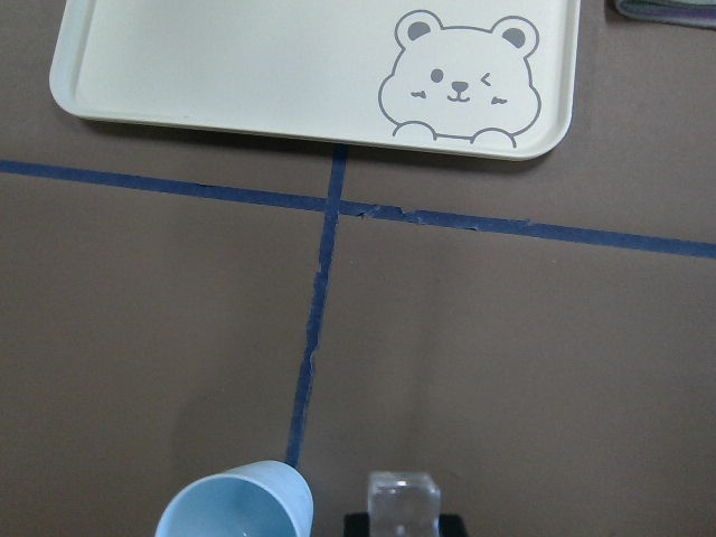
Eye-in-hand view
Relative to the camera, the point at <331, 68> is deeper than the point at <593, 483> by 5.7 centimetres.
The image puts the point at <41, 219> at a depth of 38.3 centimetres.
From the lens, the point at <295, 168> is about 37.1 centimetres away.
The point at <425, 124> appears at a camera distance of 36.5 centimetres.
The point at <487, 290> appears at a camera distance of 34.5 centimetres.
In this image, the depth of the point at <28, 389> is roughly 36.5 centimetres.
